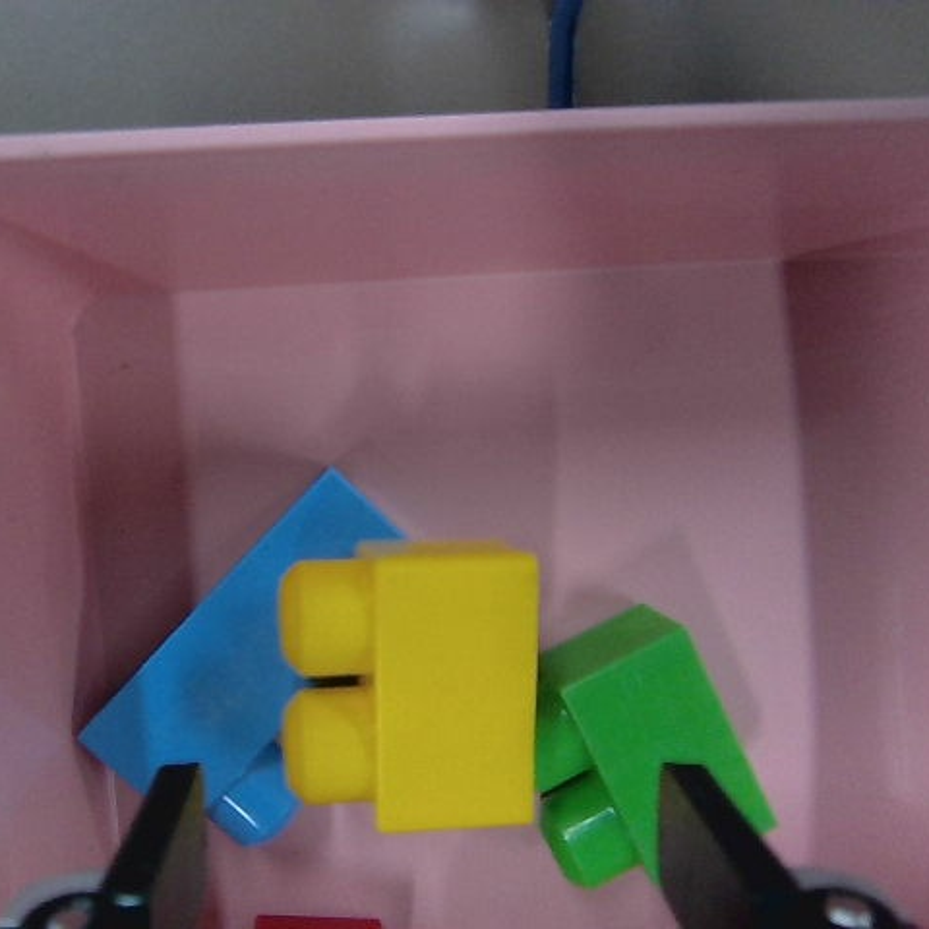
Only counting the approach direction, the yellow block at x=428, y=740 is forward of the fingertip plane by 0.8 in.
